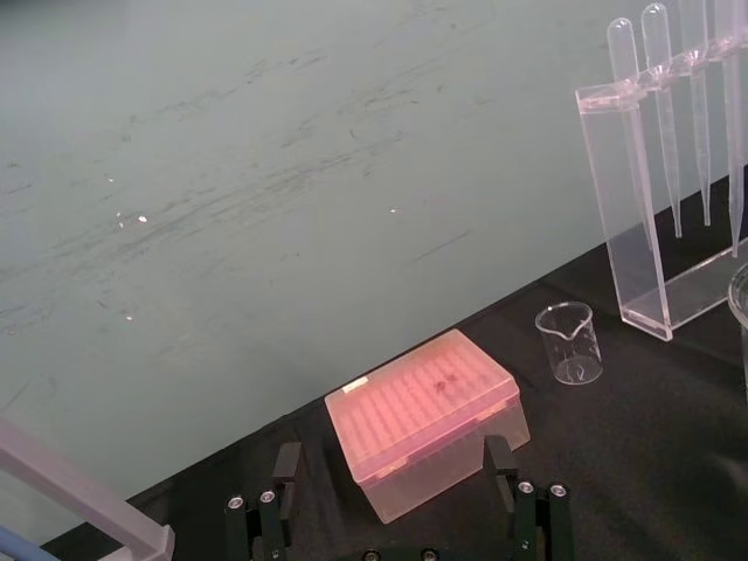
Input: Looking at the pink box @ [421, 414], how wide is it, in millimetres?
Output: approx. 115 millimetres
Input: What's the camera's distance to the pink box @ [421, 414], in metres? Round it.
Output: approx. 0.30 metres
